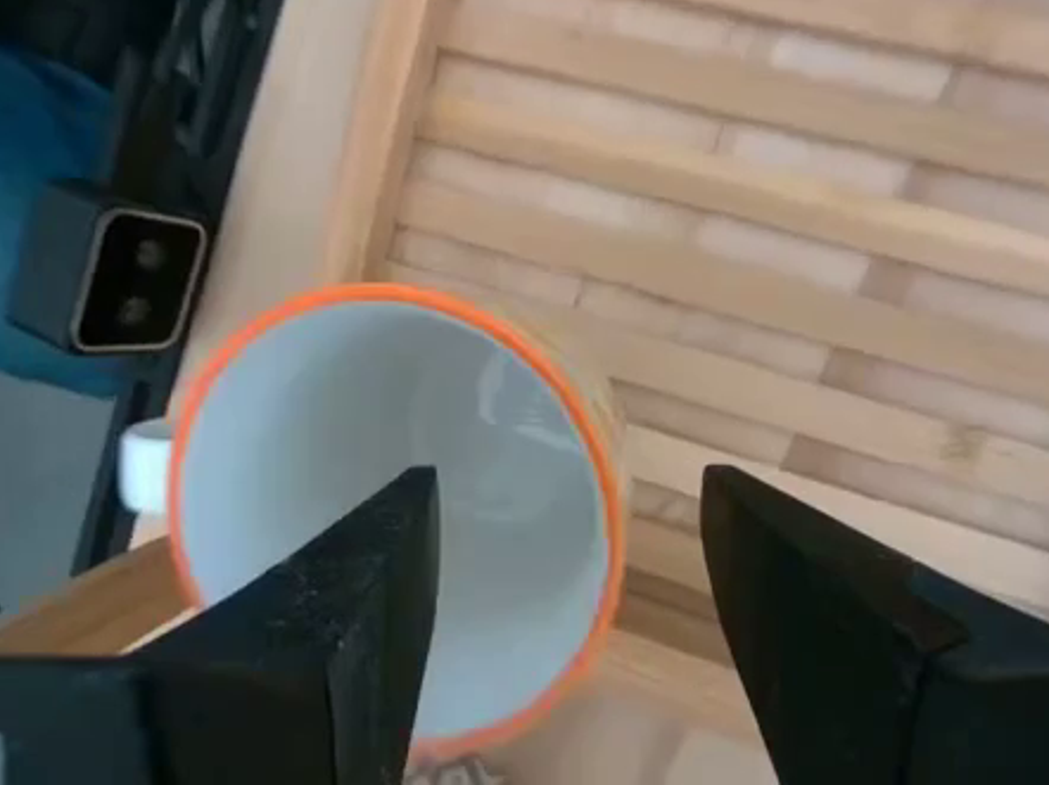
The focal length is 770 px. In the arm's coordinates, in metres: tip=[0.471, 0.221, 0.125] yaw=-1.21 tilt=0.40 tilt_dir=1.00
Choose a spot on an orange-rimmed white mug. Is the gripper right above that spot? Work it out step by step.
Orange-rimmed white mug: at (326, 401)
Going straight down, the gripper lands at: (590, 479)
Gap right in the picture ~ -0.061 m
Gap up in the picture ~ 0.008 m
Picture right, in the arm's axes = (cos(yaw), sin(yaw)) = (cos(-1.21), sin(-1.21)) = (0.353, -0.936)
Picture up, in the arm's axes = (-sin(yaw), cos(yaw)) = (0.936, 0.353)
Move = gap right * picture right + gap up * picture up = -0.061 * (0.353, -0.936) + 0.008 * (0.936, 0.353) = (-0.014, 0.060) m
Goal = tip + move = (0.471, 0.221) + (-0.014, 0.060) = (0.457, 0.281) m
Length of the move = sqrt((-0.014)**2 + 0.060**2) = 0.062 m
Lined up (within 0.02 m)? 0.062 >= 0.02, so no
